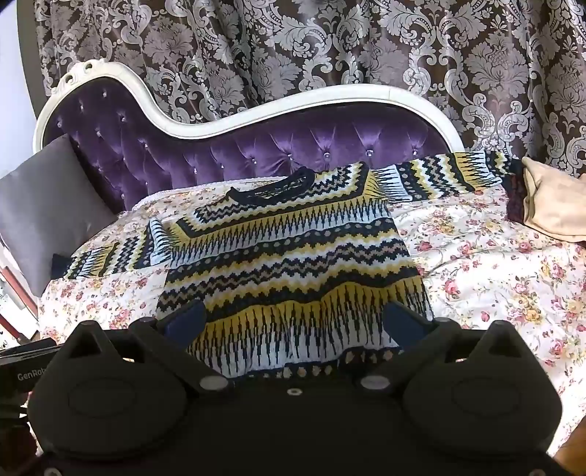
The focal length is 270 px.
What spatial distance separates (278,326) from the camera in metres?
0.299

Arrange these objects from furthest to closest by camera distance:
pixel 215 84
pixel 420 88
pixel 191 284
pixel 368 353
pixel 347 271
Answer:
pixel 215 84
pixel 420 88
pixel 191 284
pixel 347 271
pixel 368 353

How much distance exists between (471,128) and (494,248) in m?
0.328

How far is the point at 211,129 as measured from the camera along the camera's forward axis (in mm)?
657

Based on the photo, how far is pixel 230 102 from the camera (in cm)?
61.6

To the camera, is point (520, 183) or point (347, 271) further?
point (520, 183)

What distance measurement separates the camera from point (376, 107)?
506 mm

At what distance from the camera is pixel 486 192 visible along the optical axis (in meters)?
0.437

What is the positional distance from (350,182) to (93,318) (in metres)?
0.560

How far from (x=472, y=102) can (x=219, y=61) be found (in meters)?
0.583

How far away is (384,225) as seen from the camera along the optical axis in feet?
1.303

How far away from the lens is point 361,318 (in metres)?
0.272

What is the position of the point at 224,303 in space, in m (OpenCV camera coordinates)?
(-0.092, 0.080, 0.338)

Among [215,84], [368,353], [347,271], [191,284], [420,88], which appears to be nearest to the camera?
[368,353]

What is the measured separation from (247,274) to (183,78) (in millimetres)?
578

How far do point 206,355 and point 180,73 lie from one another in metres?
0.683

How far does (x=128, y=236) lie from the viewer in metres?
0.568

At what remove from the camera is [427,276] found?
31.7 cm

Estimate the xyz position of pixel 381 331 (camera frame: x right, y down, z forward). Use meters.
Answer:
(0.088, 0.093, 0.262)

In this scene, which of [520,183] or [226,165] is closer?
[520,183]

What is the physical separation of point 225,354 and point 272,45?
58.1cm

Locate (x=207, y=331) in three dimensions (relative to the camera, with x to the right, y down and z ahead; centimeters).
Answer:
(-11.0, 11.1, 31.3)

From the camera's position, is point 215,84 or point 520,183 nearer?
point 520,183
